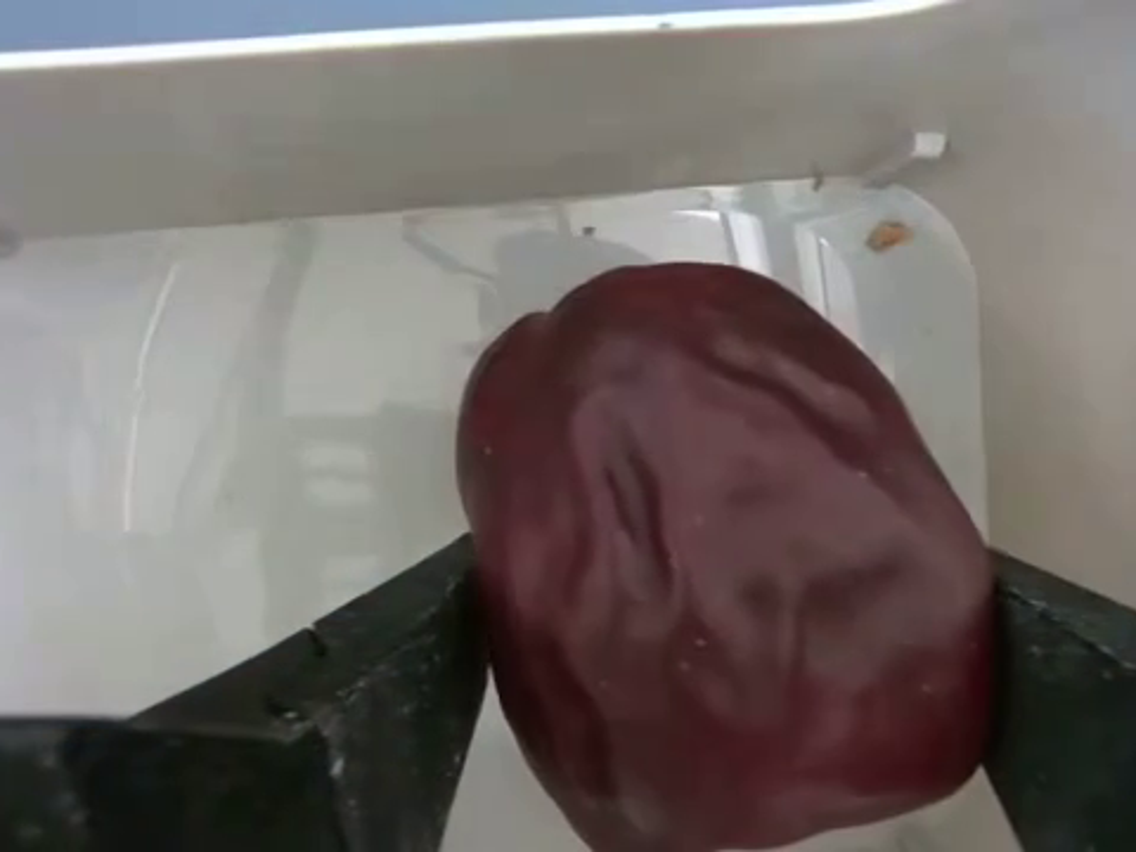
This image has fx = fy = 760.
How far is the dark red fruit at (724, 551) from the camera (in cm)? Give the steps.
Physical size ≈ 5.5 cm
Edges: (485, 596), (962, 508)
Size in the image = √((962 − 485)² + (596 − 508)²) = 485 px
Depth = focal length × physical size ÷ size in the image = 760 × 5.5 ÷ 485 = 8.6 cm
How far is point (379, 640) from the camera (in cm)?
7.1
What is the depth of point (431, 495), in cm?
13.0
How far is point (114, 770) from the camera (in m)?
0.039
